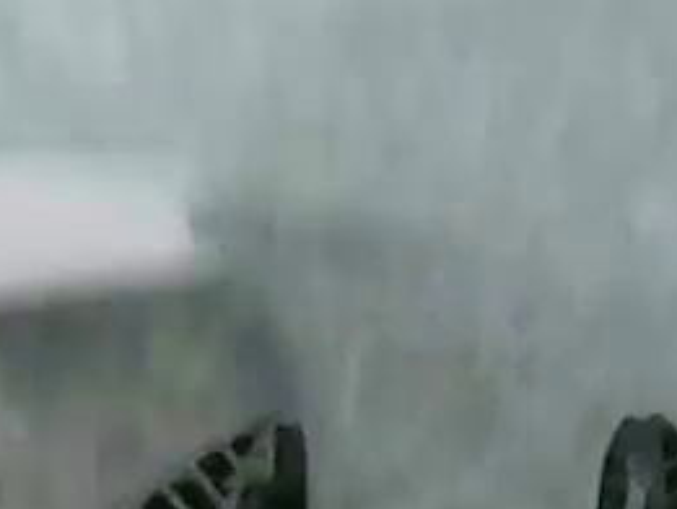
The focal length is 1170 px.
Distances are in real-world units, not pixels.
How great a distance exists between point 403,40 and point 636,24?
0.058 meters

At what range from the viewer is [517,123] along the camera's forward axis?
27.9cm

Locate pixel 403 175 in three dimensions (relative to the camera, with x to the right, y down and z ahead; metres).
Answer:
(0.015, -0.019, 0.277)

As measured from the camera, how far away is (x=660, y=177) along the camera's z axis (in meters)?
0.269

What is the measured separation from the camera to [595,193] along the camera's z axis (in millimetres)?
270

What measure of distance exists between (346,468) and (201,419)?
34 mm

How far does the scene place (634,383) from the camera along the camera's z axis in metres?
0.250

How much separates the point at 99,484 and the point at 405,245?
0.280 feet

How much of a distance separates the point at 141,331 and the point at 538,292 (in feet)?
0.295

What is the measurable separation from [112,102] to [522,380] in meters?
0.123

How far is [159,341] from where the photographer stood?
266mm

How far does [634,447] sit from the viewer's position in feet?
0.438

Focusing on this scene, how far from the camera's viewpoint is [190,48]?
29.9 cm

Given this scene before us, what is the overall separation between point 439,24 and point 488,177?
0.148 ft

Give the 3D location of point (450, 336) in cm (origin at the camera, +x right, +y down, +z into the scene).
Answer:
(2.5, 1.8, 25.9)

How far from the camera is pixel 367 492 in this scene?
248 millimetres

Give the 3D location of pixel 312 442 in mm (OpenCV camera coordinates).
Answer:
(-6, 41, 253)

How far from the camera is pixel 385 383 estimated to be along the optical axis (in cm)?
25.7
